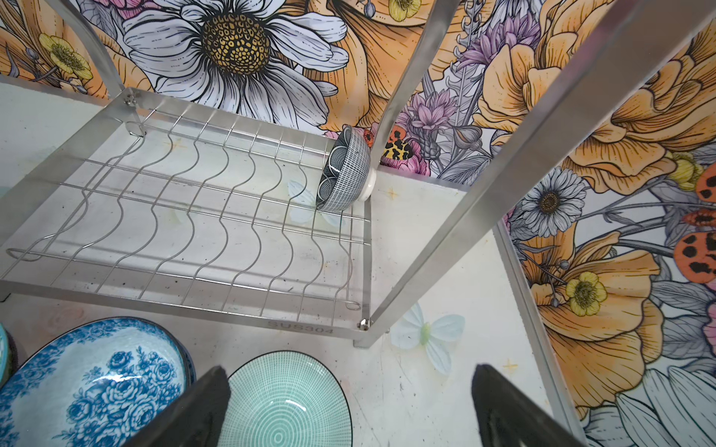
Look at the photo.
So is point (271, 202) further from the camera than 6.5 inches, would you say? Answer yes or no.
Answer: Yes.
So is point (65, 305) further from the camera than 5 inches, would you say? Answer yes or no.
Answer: Yes.
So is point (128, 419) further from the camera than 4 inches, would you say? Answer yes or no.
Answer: Yes.
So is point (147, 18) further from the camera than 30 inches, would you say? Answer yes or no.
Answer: No.
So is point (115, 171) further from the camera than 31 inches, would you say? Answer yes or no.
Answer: No.
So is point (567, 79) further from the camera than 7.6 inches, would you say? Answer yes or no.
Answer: No.
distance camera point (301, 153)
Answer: Looking through the camera, point (301, 153) is about 16.2 inches away.
